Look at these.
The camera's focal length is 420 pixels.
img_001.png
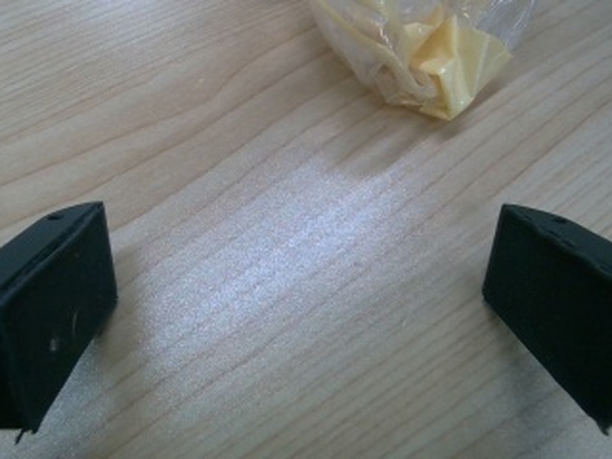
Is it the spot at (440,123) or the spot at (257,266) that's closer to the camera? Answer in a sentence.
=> The spot at (257,266) is closer to the camera.
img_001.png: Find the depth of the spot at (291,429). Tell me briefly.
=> Approximately 8.8 cm.
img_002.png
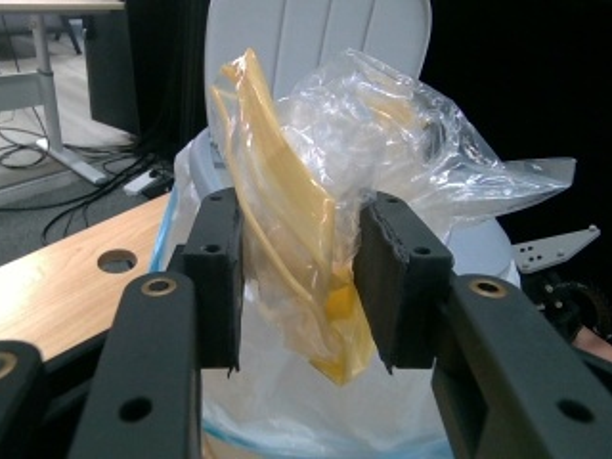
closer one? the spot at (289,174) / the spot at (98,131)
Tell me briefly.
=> Looks like the spot at (289,174).
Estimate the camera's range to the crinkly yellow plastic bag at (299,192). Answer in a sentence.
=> The crinkly yellow plastic bag at (299,192) sits about 10.5 cm away.
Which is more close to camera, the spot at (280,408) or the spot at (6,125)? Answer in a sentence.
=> It's the spot at (280,408).
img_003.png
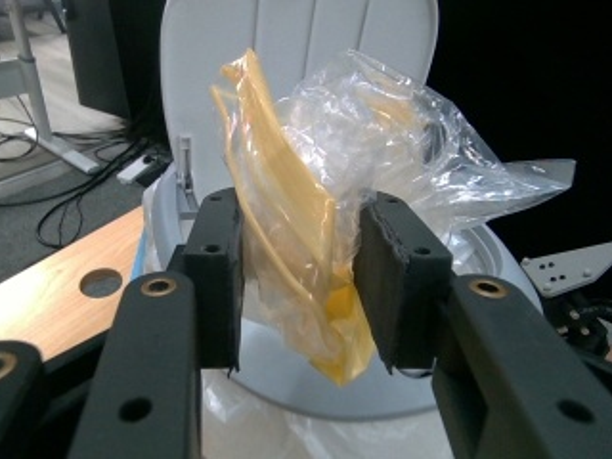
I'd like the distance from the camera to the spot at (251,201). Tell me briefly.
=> Close to 10.5 cm.
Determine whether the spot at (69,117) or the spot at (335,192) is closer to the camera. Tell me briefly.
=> The spot at (335,192), by the look of it.
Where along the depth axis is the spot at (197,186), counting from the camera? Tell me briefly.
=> About 24.5 cm.
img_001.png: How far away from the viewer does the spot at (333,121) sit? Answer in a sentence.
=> It's about 12.0 cm away.
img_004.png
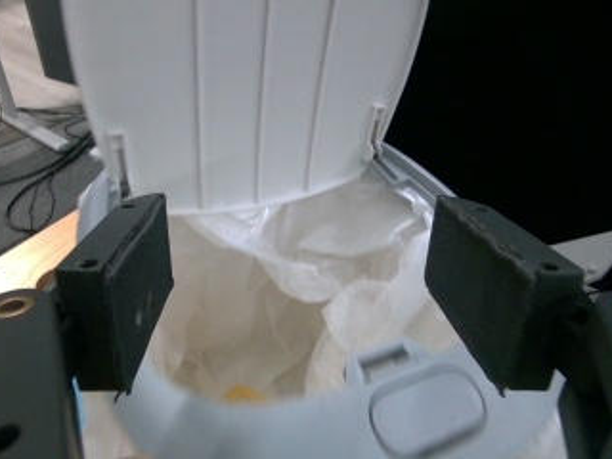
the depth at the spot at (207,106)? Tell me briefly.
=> Roughly 19.4 cm.
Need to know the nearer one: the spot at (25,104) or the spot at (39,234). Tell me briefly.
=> Closer: the spot at (39,234)
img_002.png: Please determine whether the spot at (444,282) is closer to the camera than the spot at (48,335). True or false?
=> true
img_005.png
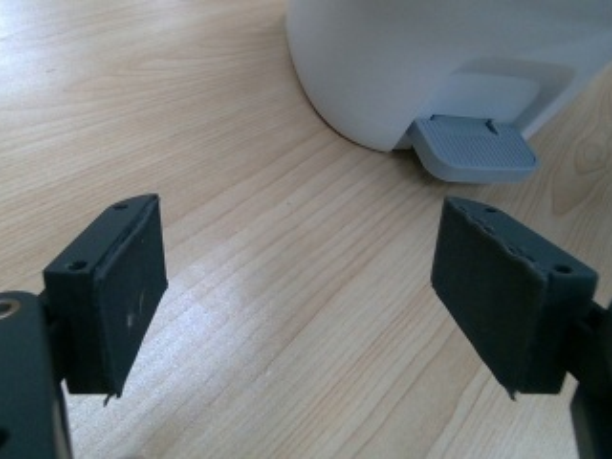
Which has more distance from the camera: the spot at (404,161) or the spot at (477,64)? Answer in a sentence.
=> The spot at (404,161) is farther.
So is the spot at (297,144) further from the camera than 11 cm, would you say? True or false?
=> true
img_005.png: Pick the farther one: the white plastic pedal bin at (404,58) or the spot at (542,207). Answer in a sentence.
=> The spot at (542,207) is more distant.
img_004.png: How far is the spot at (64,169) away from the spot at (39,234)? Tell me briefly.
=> Roughly 126.0 cm in a straight line.
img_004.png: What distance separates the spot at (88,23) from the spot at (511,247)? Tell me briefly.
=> Somewhere around 16.1 cm.
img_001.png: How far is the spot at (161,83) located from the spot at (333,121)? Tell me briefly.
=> About 5.2 cm apart.
